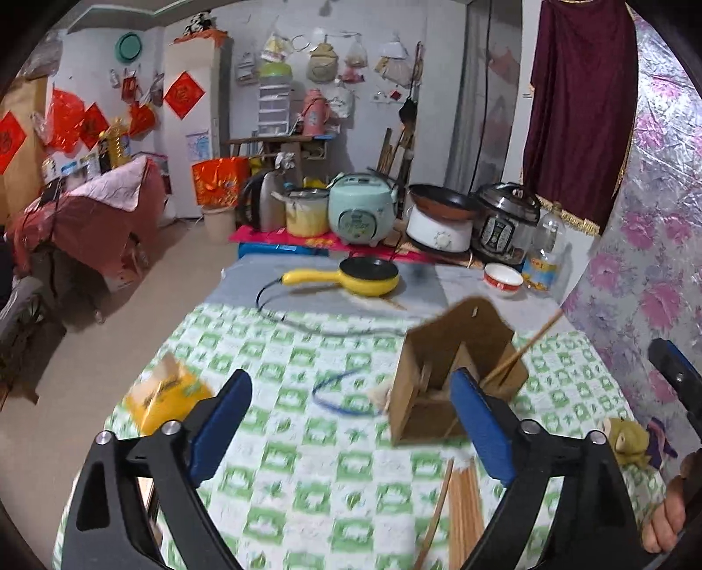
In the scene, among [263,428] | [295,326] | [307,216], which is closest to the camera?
[263,428]

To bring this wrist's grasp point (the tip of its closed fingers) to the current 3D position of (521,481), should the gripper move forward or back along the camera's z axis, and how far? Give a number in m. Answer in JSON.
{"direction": "back", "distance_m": 0.083}

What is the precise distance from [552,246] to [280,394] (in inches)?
31.55

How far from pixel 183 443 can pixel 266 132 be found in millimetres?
2136

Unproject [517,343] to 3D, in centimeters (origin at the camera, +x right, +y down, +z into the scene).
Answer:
(35.3, 9.5, 49.3)

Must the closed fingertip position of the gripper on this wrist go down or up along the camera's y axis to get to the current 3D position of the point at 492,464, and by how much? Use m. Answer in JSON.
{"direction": "down", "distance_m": 0.020}

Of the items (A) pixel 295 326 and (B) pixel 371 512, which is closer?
(B) pixel 371 512

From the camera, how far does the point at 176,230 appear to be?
2019mm

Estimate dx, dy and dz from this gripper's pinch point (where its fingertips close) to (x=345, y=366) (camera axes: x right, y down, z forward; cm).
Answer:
(-1.2, 7.6, 30.4)

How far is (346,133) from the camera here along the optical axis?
1984mm

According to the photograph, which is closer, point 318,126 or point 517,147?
point 517,147

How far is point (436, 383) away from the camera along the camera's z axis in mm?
329

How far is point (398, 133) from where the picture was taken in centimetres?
195.4

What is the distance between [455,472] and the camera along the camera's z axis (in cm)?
27.7

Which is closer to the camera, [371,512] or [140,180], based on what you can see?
[371,512]

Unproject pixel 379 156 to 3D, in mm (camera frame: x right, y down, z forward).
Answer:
(238, -1237, 2106)

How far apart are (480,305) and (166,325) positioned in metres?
1.363

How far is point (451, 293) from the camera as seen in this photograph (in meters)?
0.679

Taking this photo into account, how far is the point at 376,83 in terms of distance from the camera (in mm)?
1681

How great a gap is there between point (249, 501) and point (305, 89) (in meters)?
2.454

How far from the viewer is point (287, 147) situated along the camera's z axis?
1.720 m

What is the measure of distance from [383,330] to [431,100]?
201.9cm

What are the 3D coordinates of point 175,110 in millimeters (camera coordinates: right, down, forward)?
(-1476, -1573, 1465)

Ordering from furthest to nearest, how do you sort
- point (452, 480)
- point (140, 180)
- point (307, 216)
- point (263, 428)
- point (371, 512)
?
point (140, 180) > point (307, 216) > point (263, 428) > point (452, 480) > point (371, 512)

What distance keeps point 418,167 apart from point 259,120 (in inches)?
51.73

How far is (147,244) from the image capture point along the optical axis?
1532 mm

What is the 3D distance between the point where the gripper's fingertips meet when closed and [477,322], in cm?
20.5
